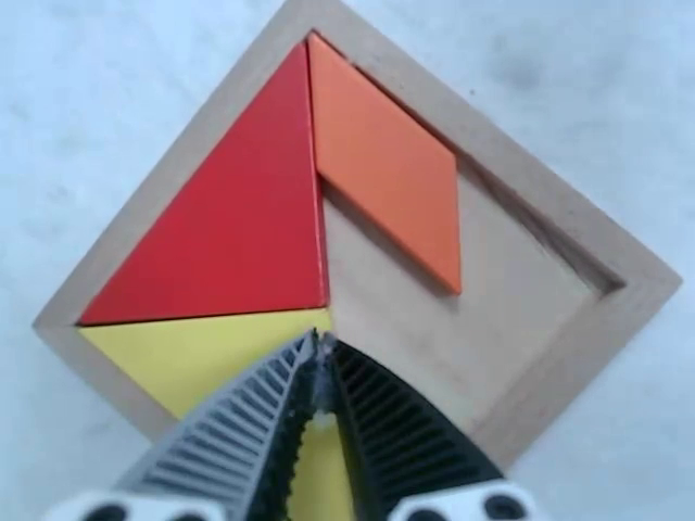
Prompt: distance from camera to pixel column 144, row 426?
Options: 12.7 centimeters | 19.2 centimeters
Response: 12.7 centimeters

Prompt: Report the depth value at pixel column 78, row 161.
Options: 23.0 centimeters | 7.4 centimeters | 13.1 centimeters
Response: 13.1 centimeters

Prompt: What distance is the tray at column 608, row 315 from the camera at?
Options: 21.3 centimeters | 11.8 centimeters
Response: 11.8 centimeters

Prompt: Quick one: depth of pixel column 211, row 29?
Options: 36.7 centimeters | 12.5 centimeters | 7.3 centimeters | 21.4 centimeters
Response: 12.5 centimeters

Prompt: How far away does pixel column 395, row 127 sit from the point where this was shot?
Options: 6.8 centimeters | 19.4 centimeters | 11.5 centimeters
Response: 11.5 centimeters

